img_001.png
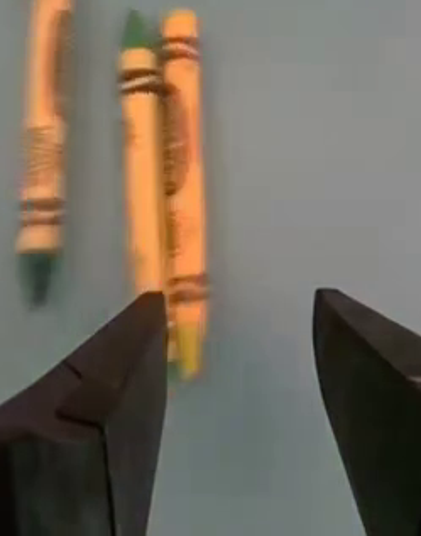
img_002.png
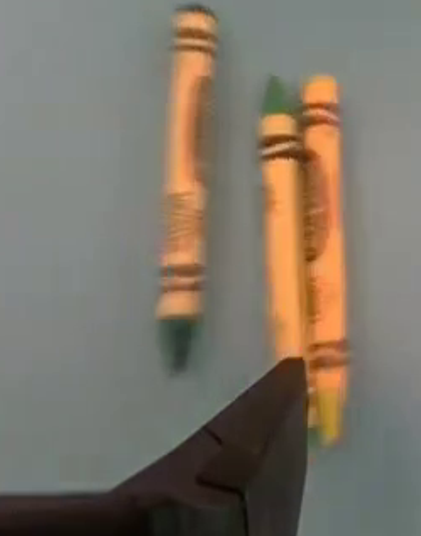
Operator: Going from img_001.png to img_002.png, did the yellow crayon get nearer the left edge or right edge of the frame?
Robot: right edge
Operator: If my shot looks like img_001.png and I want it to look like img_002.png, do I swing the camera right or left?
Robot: left
